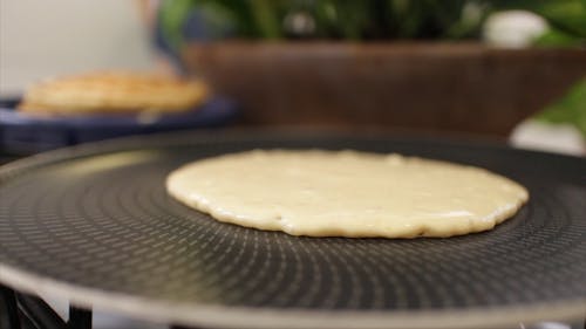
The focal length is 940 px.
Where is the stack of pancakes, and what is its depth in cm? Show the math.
Location: (113, 95)
Edge pixels: (24, 97), (206, 90)
Size in the image = √((206 - 24)² + (97 - 90)²) = 182 px
Real size ≈ 11.7 cm
Distance = focal length × real size / size in the image = 940 × 11.7 / 182 = 60.4 cm
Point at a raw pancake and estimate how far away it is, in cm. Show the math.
Location: (346, 192)
Edge pixels: (167, 185), (525, 199)
Size in the image = √((525 - 167)² + (199 - 185)²) = 358 px
Real size ≈ 16.3 cm
Distance = focal length × real size / size in the image = 940 × 16.3 / 358 = 42.8 cm
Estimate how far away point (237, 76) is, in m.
0.662
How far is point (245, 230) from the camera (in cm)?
39.0
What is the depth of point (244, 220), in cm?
39.1
